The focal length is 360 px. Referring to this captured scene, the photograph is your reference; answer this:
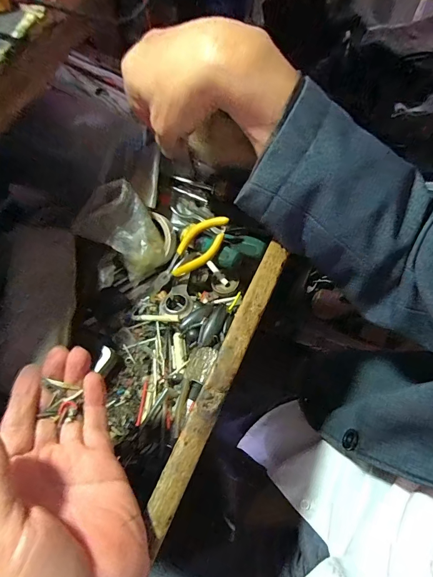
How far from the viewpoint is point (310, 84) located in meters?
0.290

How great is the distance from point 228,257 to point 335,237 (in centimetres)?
11.6

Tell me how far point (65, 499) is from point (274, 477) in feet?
0.948

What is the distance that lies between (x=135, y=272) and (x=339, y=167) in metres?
0.228

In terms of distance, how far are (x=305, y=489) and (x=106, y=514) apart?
279 millimetres

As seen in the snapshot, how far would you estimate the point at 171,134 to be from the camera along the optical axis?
32.3 centimetres

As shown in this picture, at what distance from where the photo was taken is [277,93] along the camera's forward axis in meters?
0.274

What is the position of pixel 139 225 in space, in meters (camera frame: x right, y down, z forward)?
(-0.081, -0.061, 0.390)

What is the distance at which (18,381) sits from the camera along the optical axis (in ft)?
0.812

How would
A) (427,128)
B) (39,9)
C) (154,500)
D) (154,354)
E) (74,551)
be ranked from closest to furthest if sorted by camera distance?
1. (74,551)
2. (154,500)
3. (39,9)
4. (154,354)
5. (427,128)

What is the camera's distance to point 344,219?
0.952ft

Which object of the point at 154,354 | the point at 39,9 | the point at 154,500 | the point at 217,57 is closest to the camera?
the point at 154,500

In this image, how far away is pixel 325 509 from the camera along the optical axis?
0.382 m

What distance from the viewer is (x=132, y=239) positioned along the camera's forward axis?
0.385 meters

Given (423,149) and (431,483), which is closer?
(431,483)

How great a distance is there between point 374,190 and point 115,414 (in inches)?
12.20

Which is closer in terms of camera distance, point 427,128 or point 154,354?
point 154,354

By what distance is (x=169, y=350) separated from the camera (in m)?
0.377

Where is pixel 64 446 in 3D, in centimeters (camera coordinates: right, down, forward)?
(-10.4, 10.9, 23.2)

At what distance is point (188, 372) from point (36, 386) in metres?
0.144

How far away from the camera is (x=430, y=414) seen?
0.811ft

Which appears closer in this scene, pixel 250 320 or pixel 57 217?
pixel 250 320

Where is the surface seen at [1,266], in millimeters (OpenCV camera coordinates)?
(-206, -17, 349)
